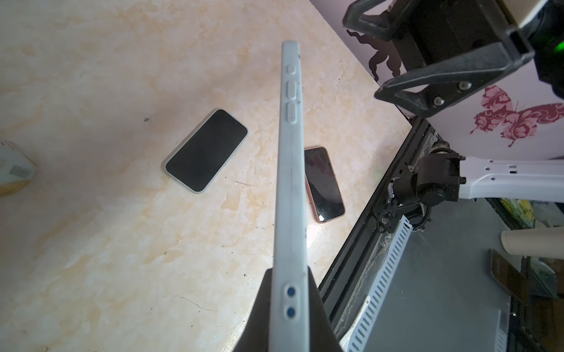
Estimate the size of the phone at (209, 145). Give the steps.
Physical size ≈ 14.7 cm
Edges: (180, 182), (232, 116)
Size in pixels = √((232 - 180)² + (182 - 116)²) = 84 px
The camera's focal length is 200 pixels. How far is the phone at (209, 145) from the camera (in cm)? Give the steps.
Distance = focal length · physical size / size in pixels = 200 · 14.7 / 84 = 35.0 cm
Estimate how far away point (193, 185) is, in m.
0.325
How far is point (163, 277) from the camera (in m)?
0.283
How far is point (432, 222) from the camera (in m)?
0.530
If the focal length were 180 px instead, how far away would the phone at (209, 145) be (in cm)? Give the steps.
Distance = focal length · physical size / size in pixels = 180 · 14.7 / 84 = 31.5 cm
